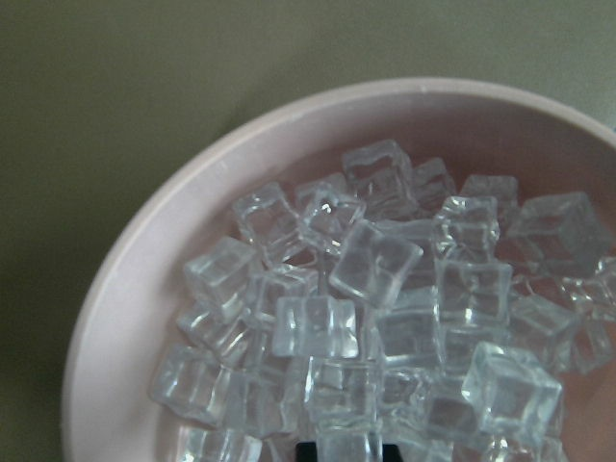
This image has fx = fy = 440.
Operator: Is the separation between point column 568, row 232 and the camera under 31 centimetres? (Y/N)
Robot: Y
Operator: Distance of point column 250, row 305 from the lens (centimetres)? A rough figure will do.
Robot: 17 centimetres
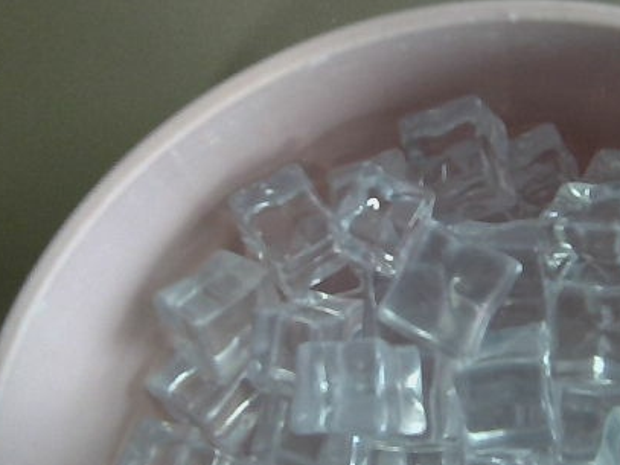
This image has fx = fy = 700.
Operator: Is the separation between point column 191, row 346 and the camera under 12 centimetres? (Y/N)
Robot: N
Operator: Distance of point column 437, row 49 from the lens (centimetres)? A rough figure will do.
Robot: 13 centimetres
